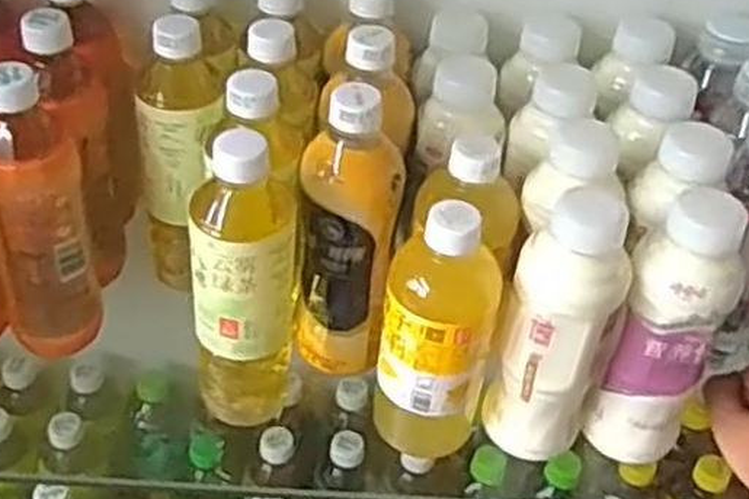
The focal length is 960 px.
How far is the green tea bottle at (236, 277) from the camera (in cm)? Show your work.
Edge pixels: (241, 126), (241, 428)
Real size ≈ 18.6 cm
Apparent size = 428 − 126 = 302 px
Distance from the camera = focal length × real size ÷ apparent size = 960 × 18.6 ÷ 302 = 59.1 cm
